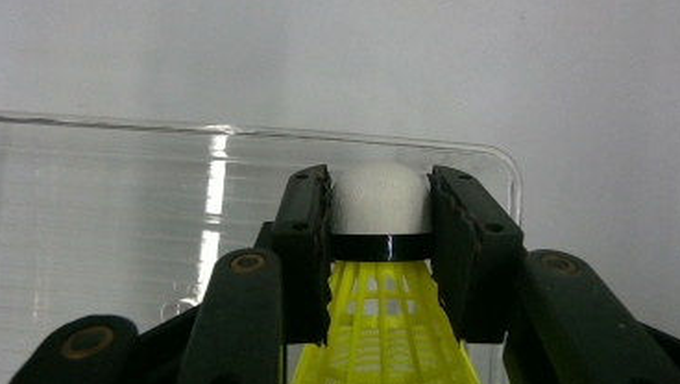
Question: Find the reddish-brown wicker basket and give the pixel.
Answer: I don't see any reddish-brown wicker basket in this image.

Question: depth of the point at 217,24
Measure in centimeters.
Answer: It's roughly 19.3 centimetres from the lens.

